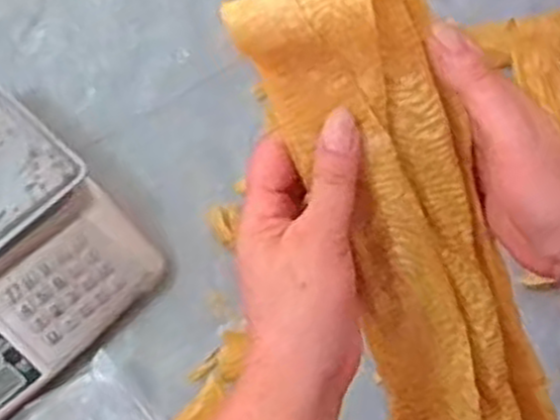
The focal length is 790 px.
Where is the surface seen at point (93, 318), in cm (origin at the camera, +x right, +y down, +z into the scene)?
(-19.6, 11.9, 89.3)

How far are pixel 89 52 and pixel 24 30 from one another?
0.316 ft

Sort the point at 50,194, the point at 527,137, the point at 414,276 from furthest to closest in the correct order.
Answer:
the point at 50,194
the point at 414,276
the point at 527,137

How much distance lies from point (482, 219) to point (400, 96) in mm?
81

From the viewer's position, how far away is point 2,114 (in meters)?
0.93

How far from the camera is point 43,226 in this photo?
88.8cm

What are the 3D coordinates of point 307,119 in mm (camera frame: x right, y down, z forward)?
(14, -43, 384)

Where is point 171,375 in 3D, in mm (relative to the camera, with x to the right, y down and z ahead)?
(-117, 186, 903)

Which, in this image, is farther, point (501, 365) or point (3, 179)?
point (3, 179)

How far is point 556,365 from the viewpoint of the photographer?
0.83 metres

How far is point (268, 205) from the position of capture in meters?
0.39

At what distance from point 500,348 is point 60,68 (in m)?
0.80

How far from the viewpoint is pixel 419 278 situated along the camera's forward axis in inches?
16.04

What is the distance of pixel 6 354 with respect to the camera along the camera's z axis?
34.31 inches

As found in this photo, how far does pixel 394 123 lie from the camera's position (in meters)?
0.38

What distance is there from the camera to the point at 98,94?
1050 mm

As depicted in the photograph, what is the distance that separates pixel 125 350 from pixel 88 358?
3.8cm

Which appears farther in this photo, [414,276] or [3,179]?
[3,179]

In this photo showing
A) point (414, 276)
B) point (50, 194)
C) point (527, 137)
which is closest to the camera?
point (527, 137)

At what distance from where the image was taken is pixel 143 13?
111.9cm

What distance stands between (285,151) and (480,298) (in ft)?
0.43

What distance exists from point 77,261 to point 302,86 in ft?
1.89
